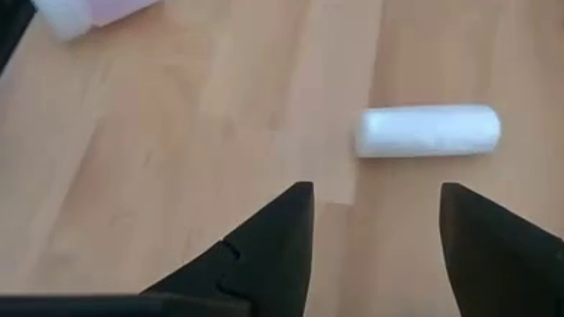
Q: From the viewpoint of someone facing the lens, which side is the white roll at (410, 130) on when compared to the white cap at (59, 2), left or right?
(A) right (B) left
A: (B) left
Q: Were the white roll and the white cap at (59, 2) swapped, would the camera then see the white cap at (59, 2) to the right or left of the white roll?
(A) right (B) left
A: (A) right
Q: If you pan a magnifier downward starting at the photo's top edge, which of the white roll or the white cap at (59, 2) does it pass over first?
(A) the white roll (B) the white cap
A: (B) the white cap
Q: Ranking the objects by how close they appear to the image's bottom edge, closest first, does the white roll rank above the white cap at (59, 2)?
(A) yes (B) no
A: (A) yes
